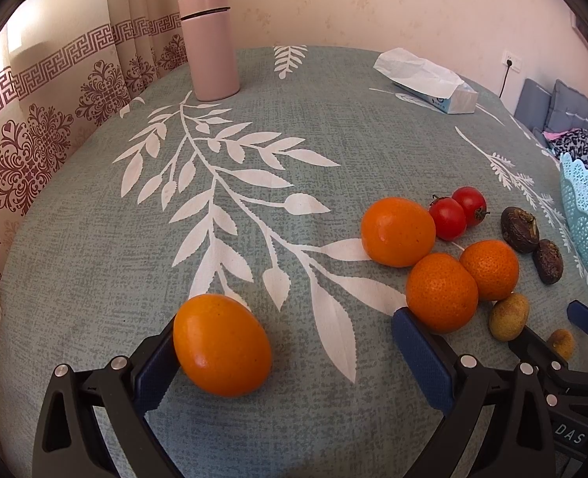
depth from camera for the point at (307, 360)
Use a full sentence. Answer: Looking through the camera, the point at (307, 360) is about 0.097 meters away.
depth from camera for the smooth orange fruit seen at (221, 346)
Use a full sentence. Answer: Looking through the camera, the smooth orange fruit seen at (221, 346) is about 0.075 meters away.
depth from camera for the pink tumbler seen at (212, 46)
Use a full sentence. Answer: Looking through the camera, the pink tumbler seen at (212, 46) is about 0.212 meters away.
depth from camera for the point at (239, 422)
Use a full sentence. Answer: Looking through the camera, the point at (239, 422) is about 0.078 meters away.
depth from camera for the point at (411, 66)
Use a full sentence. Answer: Looking through the camera, the point at (411, 66) is about 0.239 meters away.
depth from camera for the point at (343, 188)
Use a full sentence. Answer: Looking through the camera, the point at (343, 188) is about 0.162 meters away.
